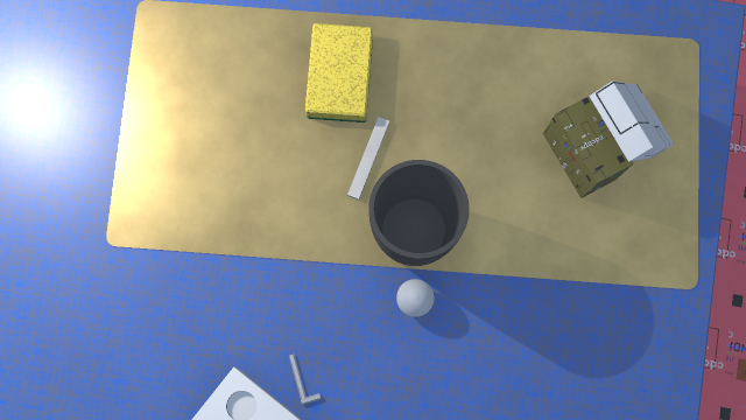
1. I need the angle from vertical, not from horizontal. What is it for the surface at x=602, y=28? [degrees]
around 86 deg
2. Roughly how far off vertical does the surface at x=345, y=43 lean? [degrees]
around 90 deg
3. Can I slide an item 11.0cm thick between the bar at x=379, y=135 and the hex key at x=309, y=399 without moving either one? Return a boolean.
true
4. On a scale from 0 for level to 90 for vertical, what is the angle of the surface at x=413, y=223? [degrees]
around 0 deg
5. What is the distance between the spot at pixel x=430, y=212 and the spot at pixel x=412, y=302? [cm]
around 9.8cm
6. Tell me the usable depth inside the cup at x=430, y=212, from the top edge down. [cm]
around 10.5cm
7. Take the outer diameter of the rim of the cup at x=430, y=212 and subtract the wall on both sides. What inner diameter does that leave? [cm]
around 8.0cm
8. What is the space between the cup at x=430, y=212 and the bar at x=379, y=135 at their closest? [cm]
around 2.7cm
